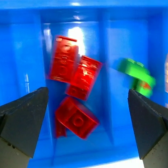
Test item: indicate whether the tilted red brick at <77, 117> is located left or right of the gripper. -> left
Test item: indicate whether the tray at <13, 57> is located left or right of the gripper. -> left
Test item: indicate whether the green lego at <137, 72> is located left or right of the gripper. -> right
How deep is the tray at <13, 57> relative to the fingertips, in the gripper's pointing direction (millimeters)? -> 87 millimeters
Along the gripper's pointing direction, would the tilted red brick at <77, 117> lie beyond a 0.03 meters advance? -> no
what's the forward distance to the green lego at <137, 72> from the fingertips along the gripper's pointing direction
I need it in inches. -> 2.5 inches
